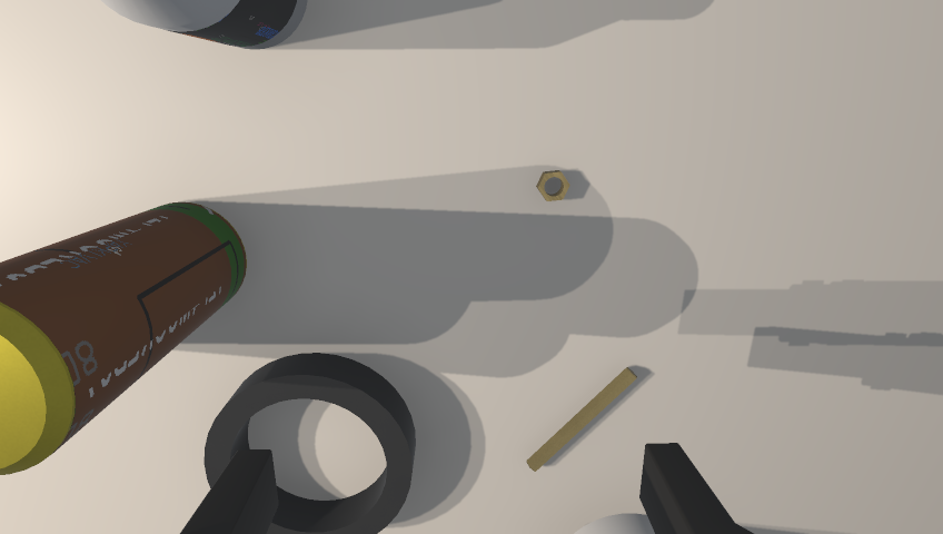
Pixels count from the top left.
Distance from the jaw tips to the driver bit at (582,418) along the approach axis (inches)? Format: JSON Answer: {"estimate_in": 4.5}
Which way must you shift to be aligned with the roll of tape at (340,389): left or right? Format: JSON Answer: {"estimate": "left"}
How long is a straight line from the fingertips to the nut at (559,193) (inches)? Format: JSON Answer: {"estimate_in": 5.6}
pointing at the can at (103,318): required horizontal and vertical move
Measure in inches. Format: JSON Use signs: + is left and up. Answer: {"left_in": 4.0, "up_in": 1.7}
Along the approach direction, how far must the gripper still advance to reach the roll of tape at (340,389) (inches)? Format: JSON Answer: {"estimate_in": 3.9}
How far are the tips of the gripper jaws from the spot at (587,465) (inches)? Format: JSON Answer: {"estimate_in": 6.6}
